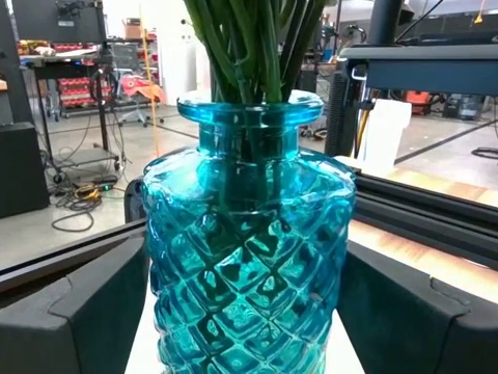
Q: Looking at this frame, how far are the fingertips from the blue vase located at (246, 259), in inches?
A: 1.1
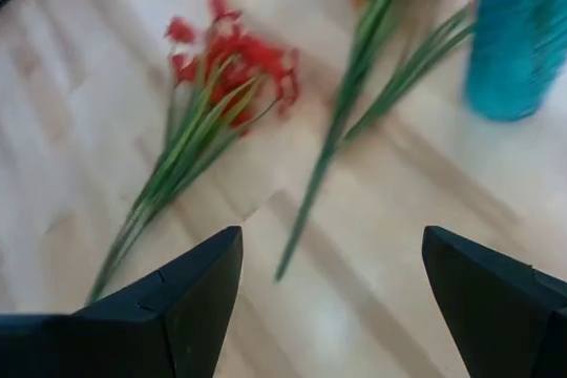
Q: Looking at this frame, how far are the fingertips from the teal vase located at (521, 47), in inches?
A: 5.9
